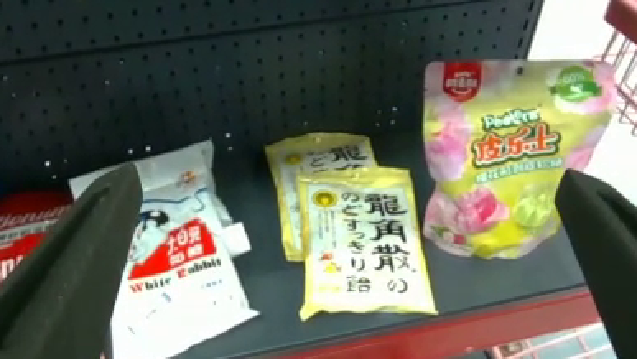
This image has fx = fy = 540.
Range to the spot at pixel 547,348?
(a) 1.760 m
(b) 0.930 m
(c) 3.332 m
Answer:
(b)
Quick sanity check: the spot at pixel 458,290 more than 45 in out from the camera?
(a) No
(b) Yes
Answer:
(a)
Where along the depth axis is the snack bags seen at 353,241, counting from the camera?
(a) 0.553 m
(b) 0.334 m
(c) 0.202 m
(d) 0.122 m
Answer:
(a)
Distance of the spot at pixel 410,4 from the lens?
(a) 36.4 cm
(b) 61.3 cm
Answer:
(b)
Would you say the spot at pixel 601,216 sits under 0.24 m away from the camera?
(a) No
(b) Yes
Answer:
(b)
